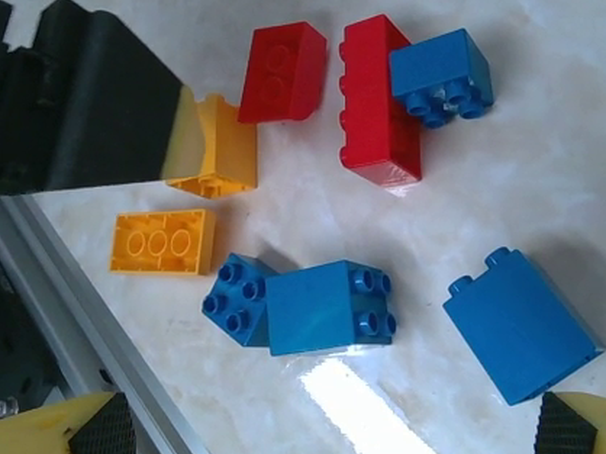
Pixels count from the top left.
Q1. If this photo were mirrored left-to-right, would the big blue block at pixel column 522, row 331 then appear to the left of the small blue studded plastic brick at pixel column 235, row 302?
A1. yes

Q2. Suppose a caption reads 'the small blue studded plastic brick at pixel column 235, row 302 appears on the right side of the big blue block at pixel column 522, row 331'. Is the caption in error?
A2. yes

